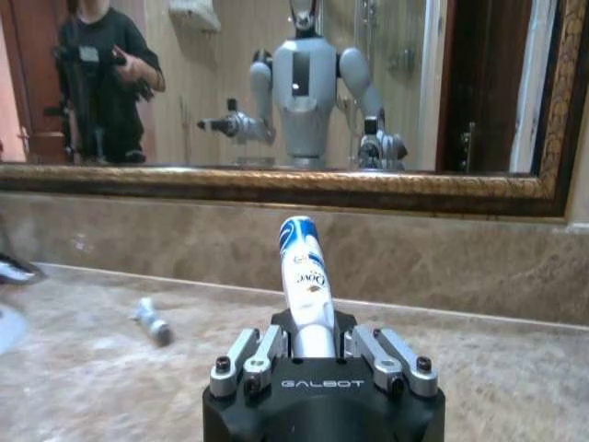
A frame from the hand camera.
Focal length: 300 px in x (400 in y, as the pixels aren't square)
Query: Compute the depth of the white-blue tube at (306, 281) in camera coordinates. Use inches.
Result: It's about 9.2 inches away.
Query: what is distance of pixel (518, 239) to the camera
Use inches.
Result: Maybe 17.9 inches.
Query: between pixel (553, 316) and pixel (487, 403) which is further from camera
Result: That's pixel (553, 316).
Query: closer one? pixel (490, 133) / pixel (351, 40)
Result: The nearer one is pixel (490, 133).
